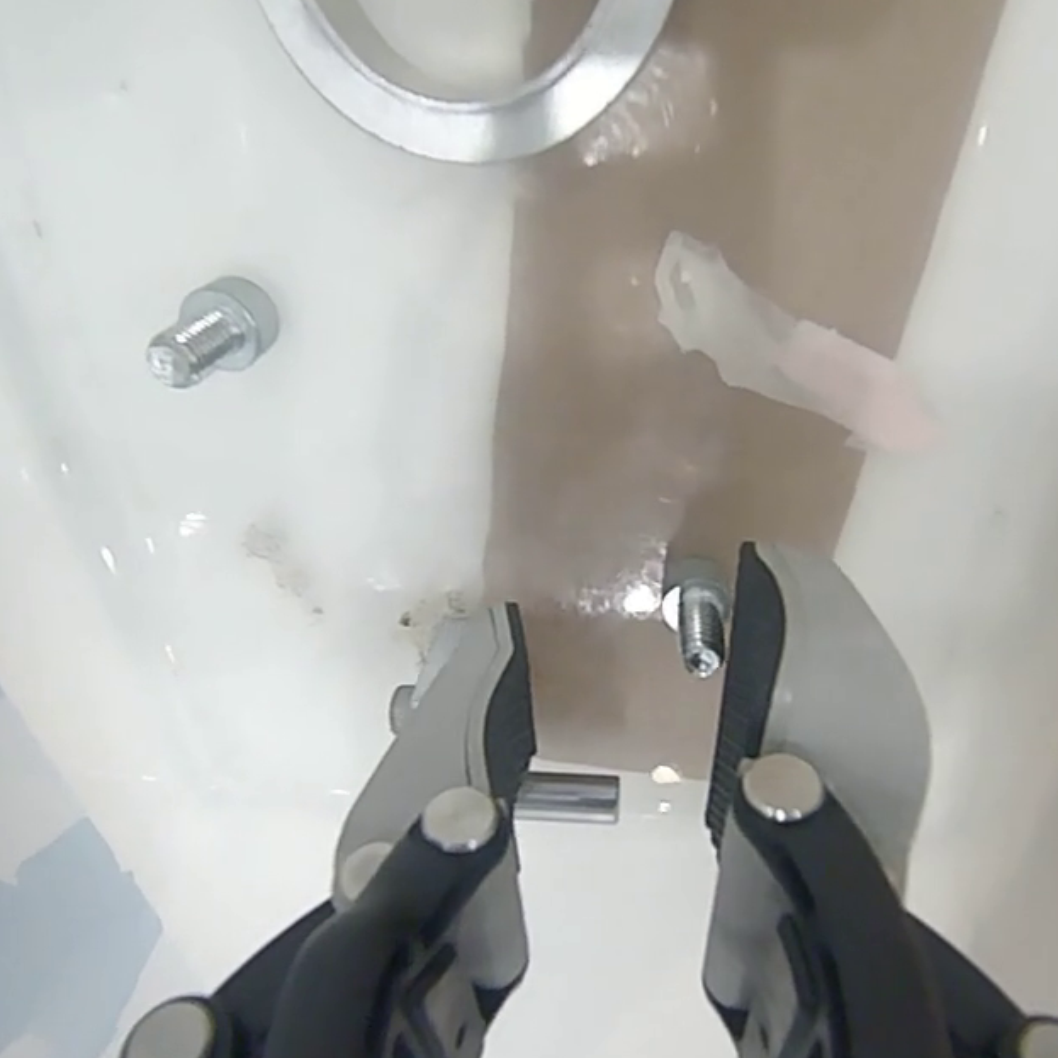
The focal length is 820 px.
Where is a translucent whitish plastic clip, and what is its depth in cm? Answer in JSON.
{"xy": [783, 348], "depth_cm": 12.3}
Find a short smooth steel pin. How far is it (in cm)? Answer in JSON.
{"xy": [571, 793], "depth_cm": 16.5}
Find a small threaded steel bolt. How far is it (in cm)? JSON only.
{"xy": [695, 622], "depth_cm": 14.0}
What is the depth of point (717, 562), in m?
0.146
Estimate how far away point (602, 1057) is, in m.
0.259
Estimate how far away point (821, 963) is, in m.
0.073
